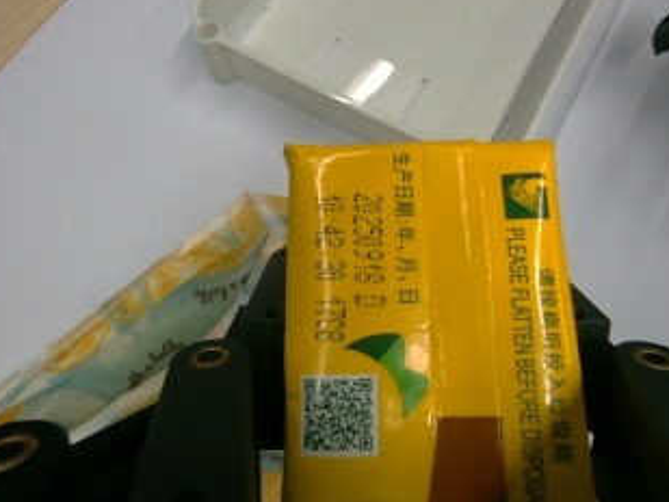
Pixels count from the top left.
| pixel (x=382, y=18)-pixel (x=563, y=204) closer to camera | pixel (x=563, y=204) |
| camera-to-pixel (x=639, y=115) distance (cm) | 27.6 |
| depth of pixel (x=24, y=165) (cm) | 28.5 |
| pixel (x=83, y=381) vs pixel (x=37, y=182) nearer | pixel (x=83, y=381) |
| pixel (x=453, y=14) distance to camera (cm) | 31.3 |
